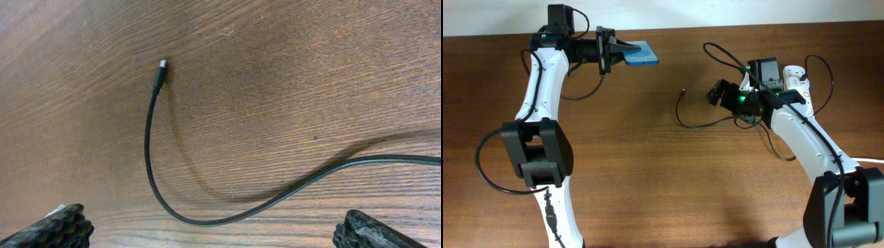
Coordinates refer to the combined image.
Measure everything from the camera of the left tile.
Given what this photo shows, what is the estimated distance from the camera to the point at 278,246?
0.674 feet

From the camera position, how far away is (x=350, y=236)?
0.09 meters

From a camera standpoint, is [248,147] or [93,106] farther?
[93,106]

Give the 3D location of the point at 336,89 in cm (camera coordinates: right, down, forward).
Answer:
(7.6, -2.3, 17.6)

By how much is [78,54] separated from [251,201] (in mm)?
256

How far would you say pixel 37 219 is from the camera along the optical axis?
15.39 inches

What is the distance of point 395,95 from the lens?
0.16 meters

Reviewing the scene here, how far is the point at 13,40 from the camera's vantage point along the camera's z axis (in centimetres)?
38.1

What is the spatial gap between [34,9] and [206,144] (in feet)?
1.02

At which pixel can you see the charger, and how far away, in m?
[197,222], 0.239 m

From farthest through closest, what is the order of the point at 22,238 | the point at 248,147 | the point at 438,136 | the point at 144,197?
the point at 144,197, the point at 248,147, the point at 438,136, the point at 22,238

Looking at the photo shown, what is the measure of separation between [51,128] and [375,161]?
1.218 feet

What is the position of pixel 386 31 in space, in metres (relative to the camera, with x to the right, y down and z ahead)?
(0.099, -0.055, 0.160)

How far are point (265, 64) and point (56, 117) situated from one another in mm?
286

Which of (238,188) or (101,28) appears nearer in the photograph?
(238,188)

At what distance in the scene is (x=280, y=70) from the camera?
0.635 feet

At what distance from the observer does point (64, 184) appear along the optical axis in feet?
1.14

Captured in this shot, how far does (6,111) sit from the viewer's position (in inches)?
16.19
